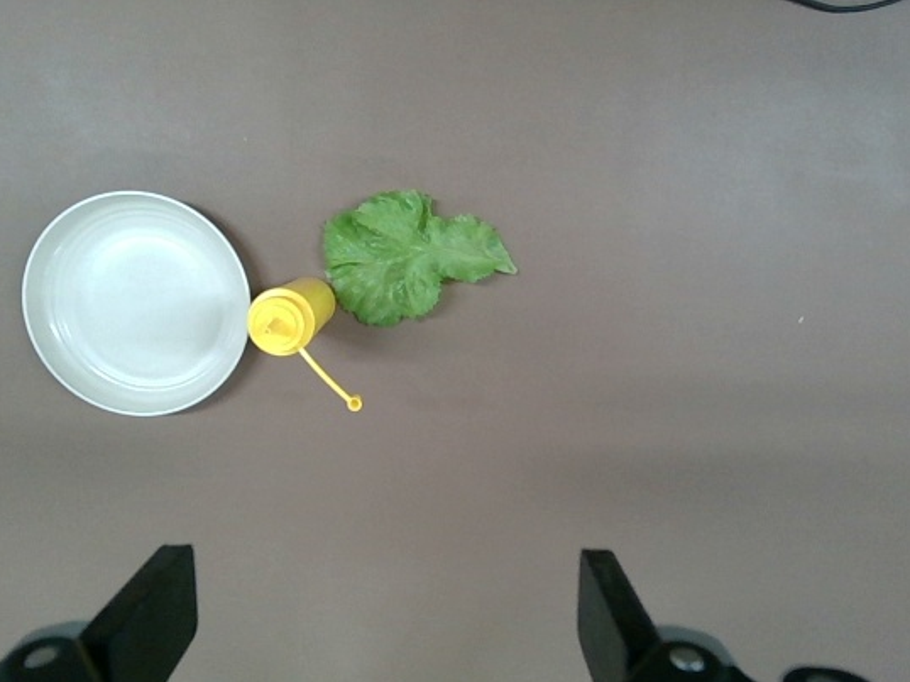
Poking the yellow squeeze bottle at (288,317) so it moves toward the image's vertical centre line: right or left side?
left
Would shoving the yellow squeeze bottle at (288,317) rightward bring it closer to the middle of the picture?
yes
